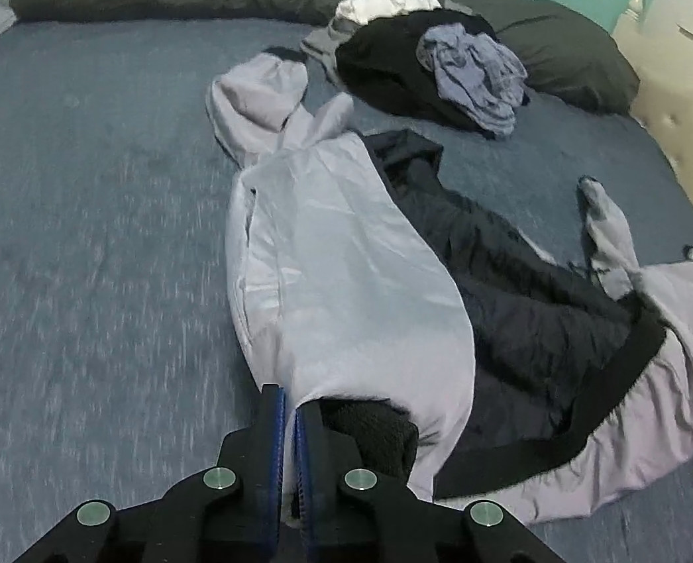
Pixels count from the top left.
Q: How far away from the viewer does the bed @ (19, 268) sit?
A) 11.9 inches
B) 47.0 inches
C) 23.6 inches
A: A) 11.9 inches
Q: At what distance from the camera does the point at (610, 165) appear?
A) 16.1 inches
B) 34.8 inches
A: B) 34.8 inches
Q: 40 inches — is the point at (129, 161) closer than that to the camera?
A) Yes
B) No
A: A) Yes
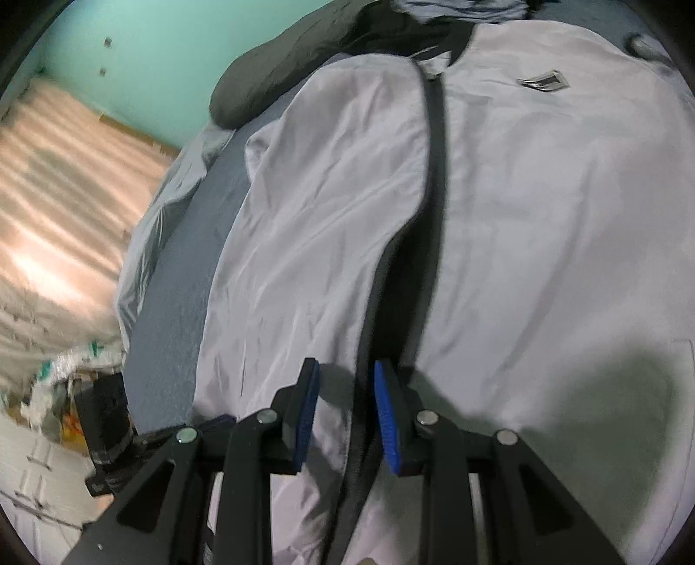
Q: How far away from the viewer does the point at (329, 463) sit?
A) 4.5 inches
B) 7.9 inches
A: A) 4.5 inches
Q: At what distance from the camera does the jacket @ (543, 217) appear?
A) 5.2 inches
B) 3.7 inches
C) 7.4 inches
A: B) 3.7 inches
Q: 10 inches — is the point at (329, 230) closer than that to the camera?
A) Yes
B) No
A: A) Yes
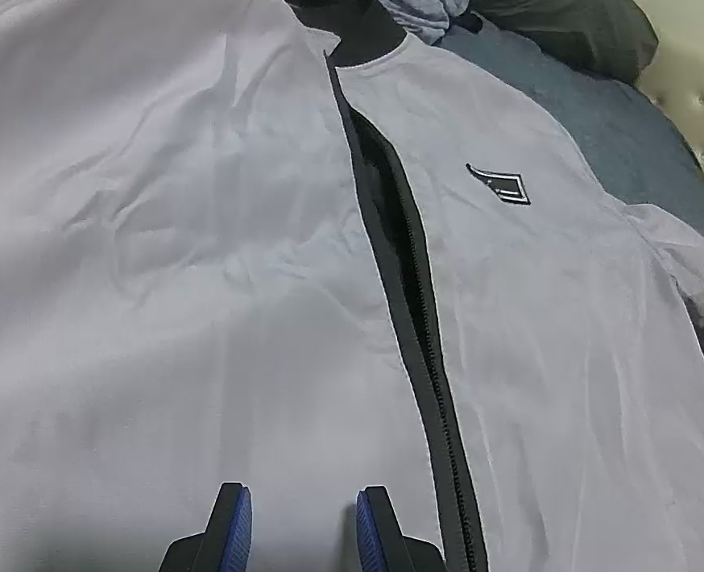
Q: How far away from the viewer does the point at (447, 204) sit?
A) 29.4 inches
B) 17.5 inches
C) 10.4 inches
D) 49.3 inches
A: C) 10.4 inches
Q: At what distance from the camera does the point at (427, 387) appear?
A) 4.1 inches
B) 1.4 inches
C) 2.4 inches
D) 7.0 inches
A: D) 7.0 inches
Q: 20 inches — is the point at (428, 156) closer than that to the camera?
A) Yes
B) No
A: A) Yes
